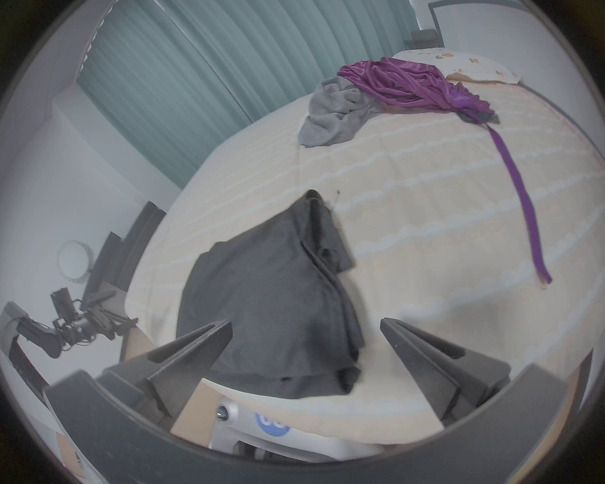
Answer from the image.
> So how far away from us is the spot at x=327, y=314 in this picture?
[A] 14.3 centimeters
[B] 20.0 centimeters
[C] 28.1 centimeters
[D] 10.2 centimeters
A
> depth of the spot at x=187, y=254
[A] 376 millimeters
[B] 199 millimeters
A
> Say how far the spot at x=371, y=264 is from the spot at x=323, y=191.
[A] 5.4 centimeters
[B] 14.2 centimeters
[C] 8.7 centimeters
B
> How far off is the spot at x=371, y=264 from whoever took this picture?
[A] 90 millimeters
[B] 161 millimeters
B
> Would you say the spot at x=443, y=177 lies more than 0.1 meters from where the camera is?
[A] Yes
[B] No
A
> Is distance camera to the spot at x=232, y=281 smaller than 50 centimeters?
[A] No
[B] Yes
B
